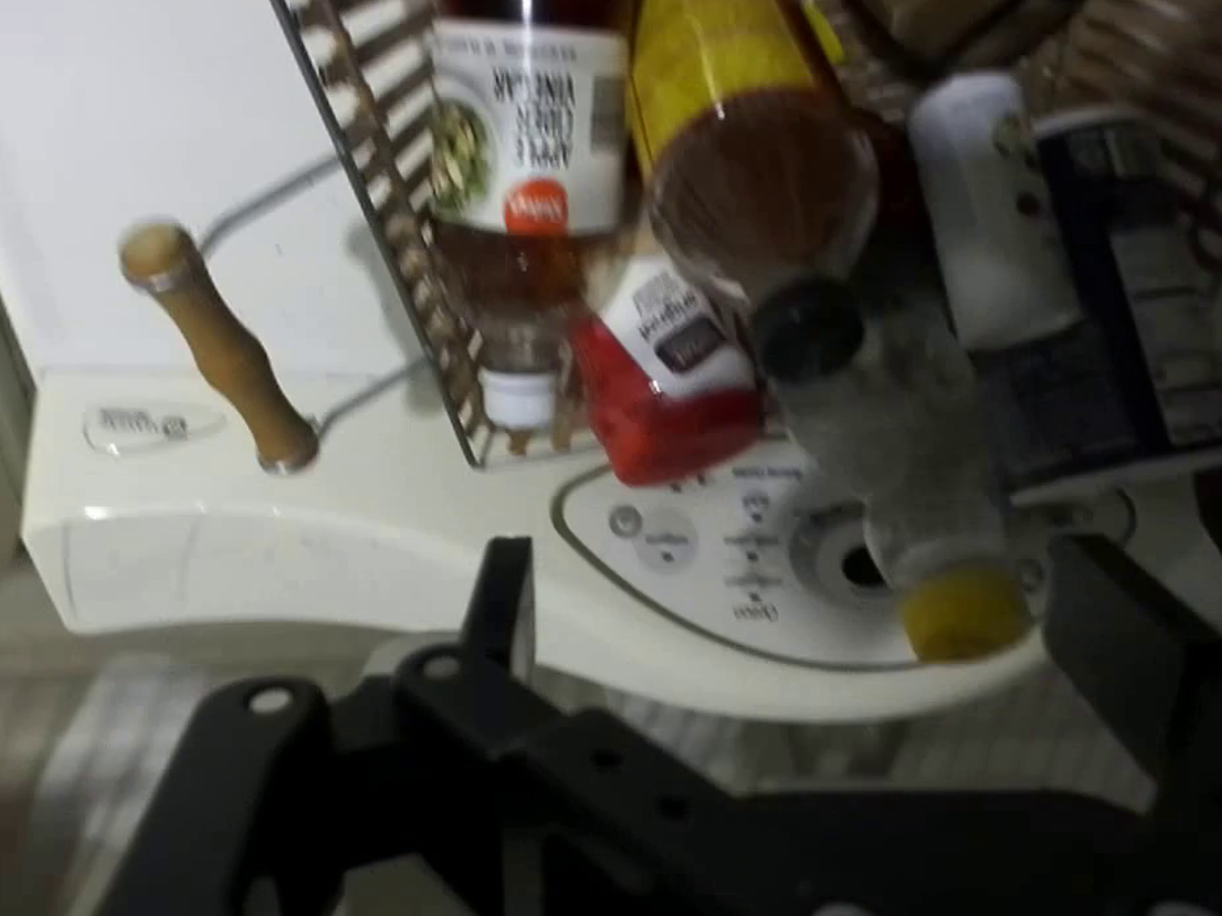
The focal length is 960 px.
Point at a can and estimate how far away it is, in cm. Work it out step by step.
Pixel: (1109, 399)
Endpoints: (1041, 121), (1130, 483)
Size in pixels = √((1130 − 1041)² + (483 − 121)²) = 373 px
True size ≈ 13.7 cm
Distance = focal length × true size ÷ size in pixels = 960 × 13.7 ÷ 373 = 35.3 cm
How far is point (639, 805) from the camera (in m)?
0.09
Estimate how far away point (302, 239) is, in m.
0.45
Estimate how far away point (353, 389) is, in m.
0.51
